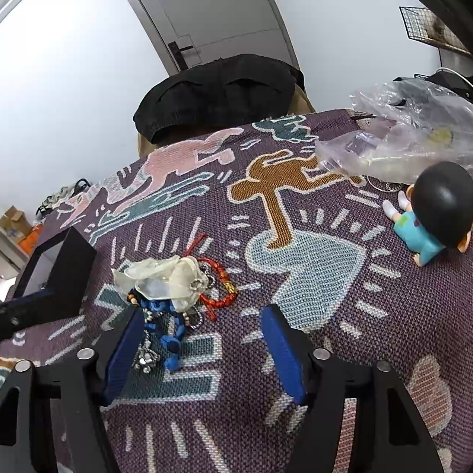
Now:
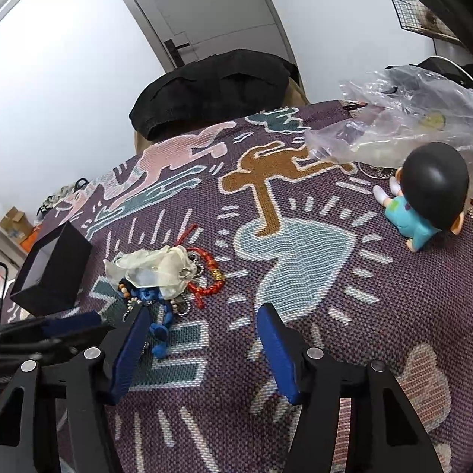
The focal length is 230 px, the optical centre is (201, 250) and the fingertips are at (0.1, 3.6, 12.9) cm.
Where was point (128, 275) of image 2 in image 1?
[138, 286]
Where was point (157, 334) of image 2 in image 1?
[170, 347]
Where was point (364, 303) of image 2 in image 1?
[373, 317]
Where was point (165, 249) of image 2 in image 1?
[176, 259]
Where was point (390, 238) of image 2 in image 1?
[399, 253]
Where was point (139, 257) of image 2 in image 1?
[148, 267]
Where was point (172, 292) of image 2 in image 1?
[184, 304]
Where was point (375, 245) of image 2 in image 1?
[384, 259]
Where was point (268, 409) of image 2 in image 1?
[283, 420]
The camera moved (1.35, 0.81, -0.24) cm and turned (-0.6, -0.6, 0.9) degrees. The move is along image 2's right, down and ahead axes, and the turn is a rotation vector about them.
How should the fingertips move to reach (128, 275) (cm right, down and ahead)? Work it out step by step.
In image 1: (138, 286)
Lens distortion: too large to triangulate
Depth by eye: about 20.7 cm
Right of the camera: about -6.9 cm
Down from the camera: about 2.4 cm
Offset = (right, down, depth) - fingertips = (-6.9, 2.4, 20.7) - (0.1, 3.6, 12.9) = (-7.0, -1.2, 7.8) cm
Between the fingers? no
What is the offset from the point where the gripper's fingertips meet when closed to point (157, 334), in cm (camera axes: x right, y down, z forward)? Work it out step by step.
In image 1: (170, 347)
Lens distortion: small
With the camera's turn undone = (170, 347) rotated by (0.6, 0.6, -0.9) degrees = (174, 345)
Disparity in x = 174 - 157 = 17 px
Pixels from centre = 174 - 201 = -27 px
Depth = (focal length * move right - pixels from centre * move ahead) / disparity = (230 * 1.35 - (-27) * (-0.24)) / 17 = (310.5 - 6.48) / 17 = 304.02 / 17 = 17.9 cm
Right of the camera: about -3.6 cm
Down from the camera: about 7.0 cm
Offset = (right, down, depth) - fingertips = (-3.6, 7.0, 17.9) - (0.1, 3.6, 12.9) = (-3.7, 3.4, 5.0) cm
Between the fingers? no
